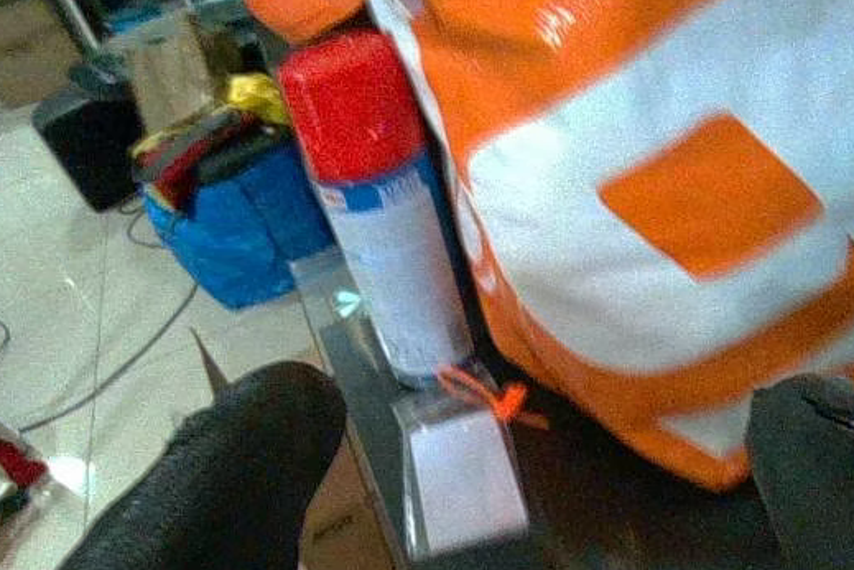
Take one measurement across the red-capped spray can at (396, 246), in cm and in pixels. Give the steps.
Actual span: about 19.0 cm
Endpoints: (332, 39), (436, 371)
Span in pixels = sqrt((436 - 332)^2 + (371 - 39)^2) = 348 px
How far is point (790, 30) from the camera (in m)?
0.20
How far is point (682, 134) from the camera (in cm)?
21.1
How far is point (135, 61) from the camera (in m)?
1.40
